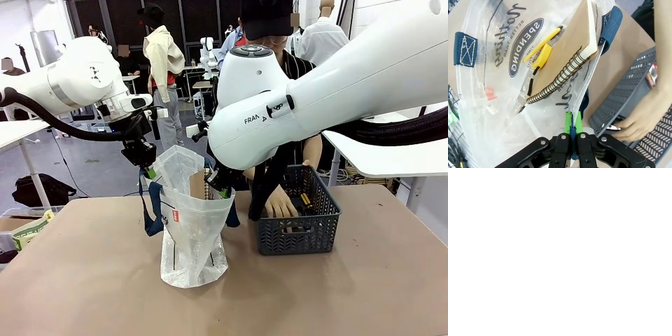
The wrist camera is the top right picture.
Looking through the camera, the navy strap at [612, 21] is about 0.106 m away.
The estimated distance from the point at [637, 150] to the navy strap at [612, 21] is 0.473 m.
Seen from the camera, the point at [519, 69] lies further off than the point at [607, 141] by about 0.245 m.
The camera is separated from the point at [556, 145] by 0.090 m.
